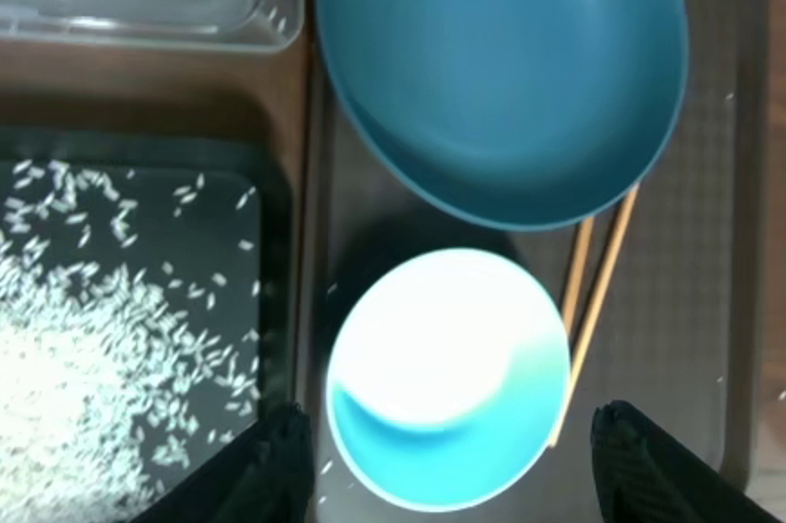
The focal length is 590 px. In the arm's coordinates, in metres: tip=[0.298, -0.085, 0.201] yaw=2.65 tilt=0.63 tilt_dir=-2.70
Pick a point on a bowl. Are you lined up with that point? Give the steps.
Bowl: at (450, 353)
Going straight down, the gripper lands at: (276, 308)
Gap right in the image ≈ 0.091 m
Gap up in the image ≈ -0.027 m
Image right, in the arm's axes = (cos(yaw), sin(yaw)) = (cos(2.65), sin(2.65)) = (-0.882, 0.472)
Image up, in the arm's axes = (-sin(yaw), cos(yaw)) = (-0.472, -0.882)
Move = gap right × image right + gap up × image up = 0.091 × (-0.882, 0.472) + (-0.027) × (-0.472, -0.882) = (-0.068, 0.067) m
New position = tip + move = (0.298, -0.085) + (-0.068, 0.067) = (0.230, -0.018) m
Length of the move = √((-0.068)² + 0.067²) = 0.095 m
Lined up (within 0.02 m)? 0.095 ≥ 0.02, so no
